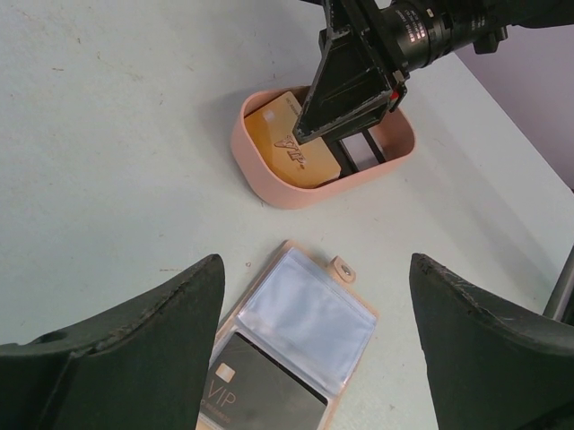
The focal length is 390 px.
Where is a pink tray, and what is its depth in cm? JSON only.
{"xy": [247, 157], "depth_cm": 31.1}
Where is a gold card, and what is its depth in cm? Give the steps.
Location: (283, 153)
Edge pixels: (265, 103), (316, 187)
Apparent size = √((316 - 265)² + (187 - 103)²) = 98 px
Actual size ≈ 8.5 cm
Distance = focal length × actual size / apparent size = 390 × 8.5 / 98 = 33.8 cm
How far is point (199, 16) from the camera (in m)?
0.394
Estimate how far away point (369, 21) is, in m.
0.295
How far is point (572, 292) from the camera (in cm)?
48.7
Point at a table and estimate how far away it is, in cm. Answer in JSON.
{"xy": [73, 134], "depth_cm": 28.1}
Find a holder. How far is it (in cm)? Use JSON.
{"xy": [306, 313], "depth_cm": 29.6}
